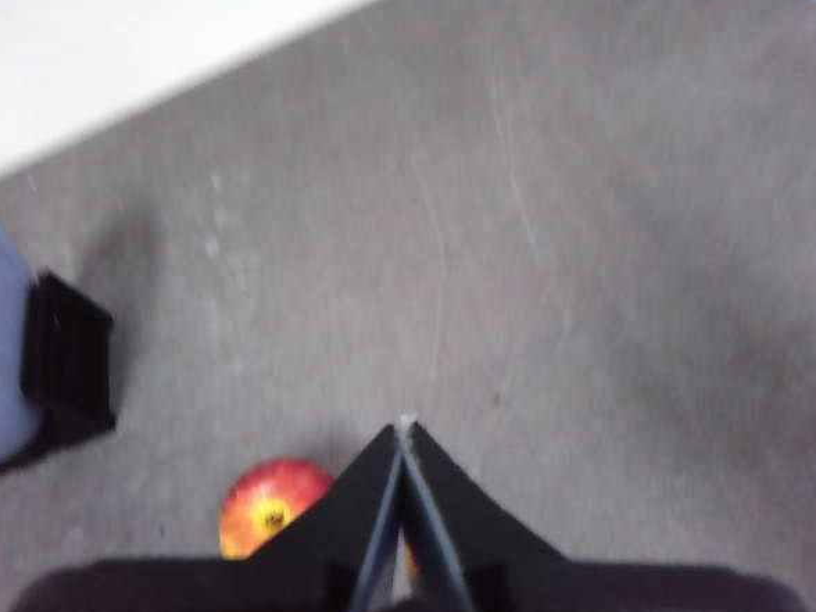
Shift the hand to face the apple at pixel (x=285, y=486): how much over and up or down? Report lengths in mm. 69 millimeters to the left and 150 millimeters down.
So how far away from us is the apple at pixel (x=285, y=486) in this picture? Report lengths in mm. Around 364 millimeters.
